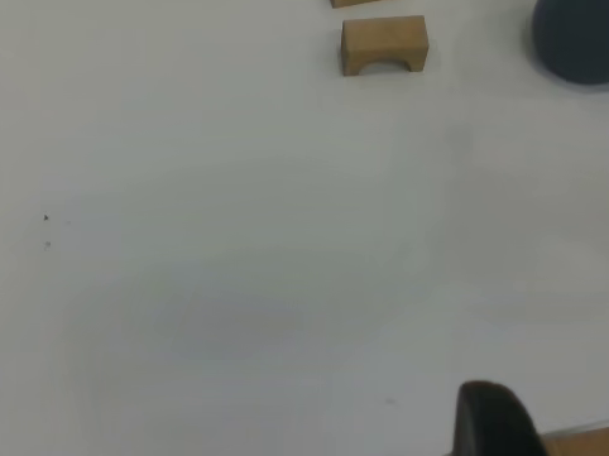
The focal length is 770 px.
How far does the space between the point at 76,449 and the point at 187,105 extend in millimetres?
273

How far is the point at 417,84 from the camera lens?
62.0 centimetres

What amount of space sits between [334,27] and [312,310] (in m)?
0.26

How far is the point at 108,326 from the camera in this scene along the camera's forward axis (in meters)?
0.51

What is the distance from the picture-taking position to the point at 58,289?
20.69 inches

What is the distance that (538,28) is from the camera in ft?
2.04

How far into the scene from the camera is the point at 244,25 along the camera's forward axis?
64.8cm

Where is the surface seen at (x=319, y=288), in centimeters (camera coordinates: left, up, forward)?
(-1.0, -4.2, 52.8)

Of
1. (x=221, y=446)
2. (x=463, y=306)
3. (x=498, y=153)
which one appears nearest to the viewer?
(x=221, y=446)

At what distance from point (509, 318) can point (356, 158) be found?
0.16 metres

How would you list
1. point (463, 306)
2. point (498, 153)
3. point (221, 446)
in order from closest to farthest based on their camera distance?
point (221, 446)
point (463, 306)
point (498, 153)

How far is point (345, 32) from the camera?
2.001ft

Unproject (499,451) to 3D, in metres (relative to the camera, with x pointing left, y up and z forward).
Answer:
(-0.025, -0.029, 0.100)

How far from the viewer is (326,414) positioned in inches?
19.06

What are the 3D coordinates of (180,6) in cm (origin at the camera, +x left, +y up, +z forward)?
(10.4, 18.5, 65.8)

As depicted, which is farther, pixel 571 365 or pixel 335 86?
pixel 335 86

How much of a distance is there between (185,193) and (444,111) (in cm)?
21.0

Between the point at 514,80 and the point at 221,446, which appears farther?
the point at 514,80

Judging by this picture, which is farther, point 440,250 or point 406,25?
point 406,25

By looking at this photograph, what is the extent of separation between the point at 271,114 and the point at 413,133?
0.11m

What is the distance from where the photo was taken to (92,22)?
0.65m

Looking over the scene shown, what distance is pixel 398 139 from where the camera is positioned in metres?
0.59

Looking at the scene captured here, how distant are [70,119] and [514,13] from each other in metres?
0.37
